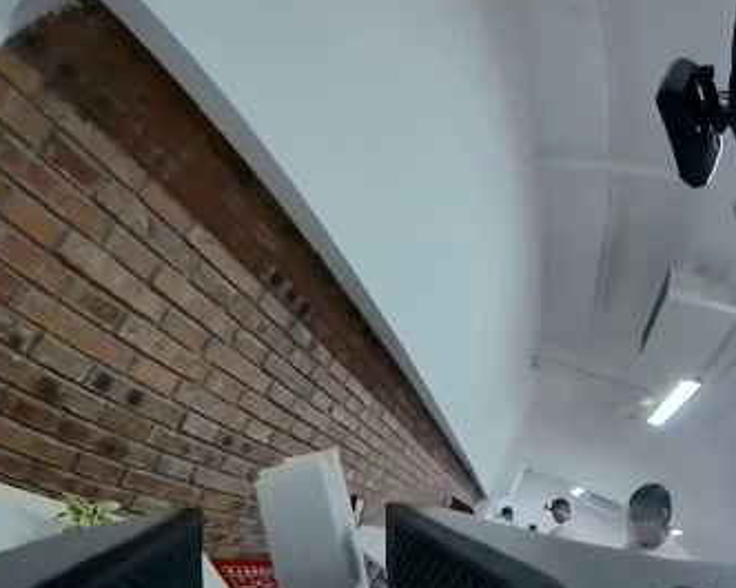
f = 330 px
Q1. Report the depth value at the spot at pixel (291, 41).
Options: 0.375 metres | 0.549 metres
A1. 0.549 metres

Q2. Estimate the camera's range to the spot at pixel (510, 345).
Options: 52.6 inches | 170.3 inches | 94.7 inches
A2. 94.7 inches

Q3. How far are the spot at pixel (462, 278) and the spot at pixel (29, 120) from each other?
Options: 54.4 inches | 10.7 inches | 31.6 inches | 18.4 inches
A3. 54.4 inches

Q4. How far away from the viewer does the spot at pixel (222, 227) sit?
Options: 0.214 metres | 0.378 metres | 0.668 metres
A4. 0.668 metres

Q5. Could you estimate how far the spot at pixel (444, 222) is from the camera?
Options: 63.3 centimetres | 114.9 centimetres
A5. 114.9 centimetres

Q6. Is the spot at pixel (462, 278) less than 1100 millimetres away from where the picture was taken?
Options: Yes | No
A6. No

